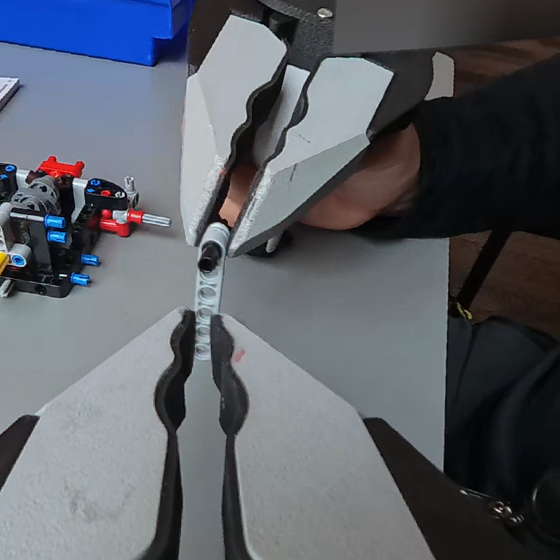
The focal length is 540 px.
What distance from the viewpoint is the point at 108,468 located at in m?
0.078

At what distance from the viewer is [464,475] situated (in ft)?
0.987

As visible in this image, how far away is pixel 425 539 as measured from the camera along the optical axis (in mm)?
72

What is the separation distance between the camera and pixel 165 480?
3.06 inches

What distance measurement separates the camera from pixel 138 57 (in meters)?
0.497

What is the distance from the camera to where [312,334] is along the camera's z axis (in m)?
0.266

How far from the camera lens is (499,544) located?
7.3cm

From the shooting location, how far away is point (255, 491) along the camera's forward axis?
7.7cm

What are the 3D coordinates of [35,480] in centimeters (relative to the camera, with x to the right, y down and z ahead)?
(-3.7, 3.1, 7.4)

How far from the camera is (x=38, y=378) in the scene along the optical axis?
0.214m
